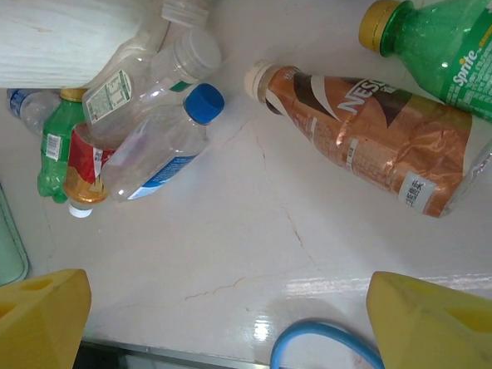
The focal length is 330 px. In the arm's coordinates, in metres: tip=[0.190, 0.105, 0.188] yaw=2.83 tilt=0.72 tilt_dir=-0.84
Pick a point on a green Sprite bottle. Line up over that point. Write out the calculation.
Green Sprite bottle: pixel (442, 41)
Going straight down, the gripper lands at: (377, 191)
Error right in the picture ≈ 0.037 m
Error up in the picture ≈ 0.088 m
Picture right, in the arm's axes = (cos(yaw), sin(yaw)) = (cos(2.83), sin(2.83)) = (-0.952, 0.307)
Picture up, in the arm's axes = (-sin(yaw), cos(yaw)) = (-0.307, -0.952)
Move = error right × picture right + error up × picture up = 0.037 × (-0.952, 0.307) + 0.088 × (-0.307, -0.952) = (-0.062, -0.072) m
Target = tip + move = (0.190, 0.105) + (-0.062, -0.072) = (0.128, 0.033) m
Distance to move = √((-0.062)² + (-0.072)²) = 0.095 m
Lined up already (within 0.02 m)? 0.095 ≥ 0.02, so no
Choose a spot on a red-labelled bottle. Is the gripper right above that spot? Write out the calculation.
Red-labelled bottle: pixel (85, 165)
Going straight down, the gripper lands at: (377, 191)
Error right in the picture ≈ -0.291 m
Error up in the picture ≈ 0.003 m
Picture right, in the arm's axes = (cos(yaw), sin(yaw)) = (cos(2.83), sin(2.83)) = (-0.952, 0.307)
Picture up, in the arm's axes = (-sin(yaw), cos(yaw)) = (-0.307, -0.952)
Move = error right × picture right + error up × picture up = -0.291 × (-0.952, 0.307) + 0.003 × (-0.307, -0.952) = (0.276, -0.092) m
Target = tip + move = (0.190, 0.105) + (0.276, -0.092) = (0.466, 0.013) m
Distance to move = √(0.276² + (-0.092)²) = 0.291 m
Lined up (within 0.02 m)? 0.291 ≥ 0.02, so no
